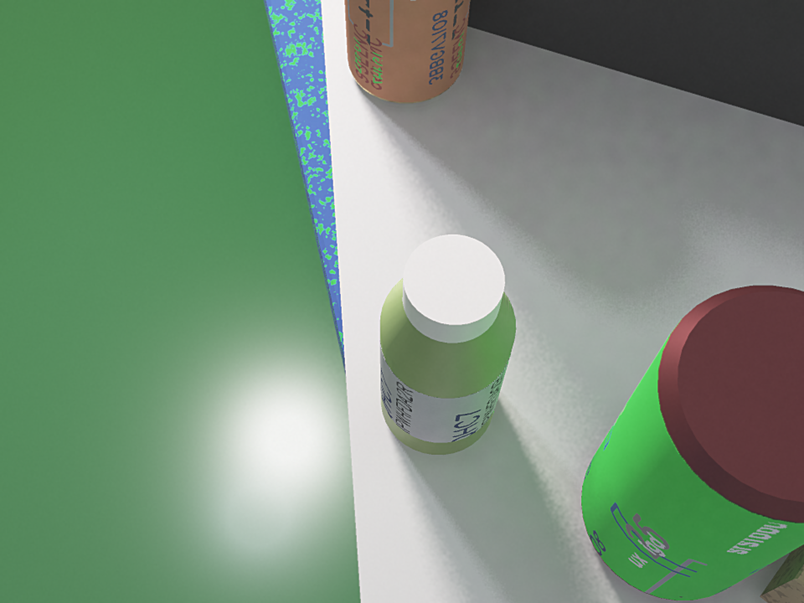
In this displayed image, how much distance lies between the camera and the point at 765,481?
0.245 metres

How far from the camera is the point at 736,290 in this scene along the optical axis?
10.69 inches

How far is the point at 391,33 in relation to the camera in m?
0.400

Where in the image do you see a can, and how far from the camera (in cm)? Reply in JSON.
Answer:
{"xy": [707, 451], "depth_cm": 24.8}

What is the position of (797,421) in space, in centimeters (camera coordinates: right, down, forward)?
(10.1, 3.1, 25.2)

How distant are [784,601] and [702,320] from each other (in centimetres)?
13.4

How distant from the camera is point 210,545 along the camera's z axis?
1161 millimetres

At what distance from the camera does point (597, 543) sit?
13.72 inches

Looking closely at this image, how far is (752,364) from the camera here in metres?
0.259

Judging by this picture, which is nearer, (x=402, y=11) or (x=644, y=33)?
(x=402, y=11)

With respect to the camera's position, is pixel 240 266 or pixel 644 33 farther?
pixel 240 266

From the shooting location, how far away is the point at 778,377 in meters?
0.257

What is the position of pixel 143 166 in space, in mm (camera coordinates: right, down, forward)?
(-364, -191, 1393)

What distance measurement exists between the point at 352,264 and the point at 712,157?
166 mm

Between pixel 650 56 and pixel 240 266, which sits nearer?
pixel 650 56

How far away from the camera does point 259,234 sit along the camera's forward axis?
4.420 feet

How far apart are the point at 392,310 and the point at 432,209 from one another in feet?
0.387

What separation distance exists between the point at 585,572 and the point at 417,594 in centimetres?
6.1
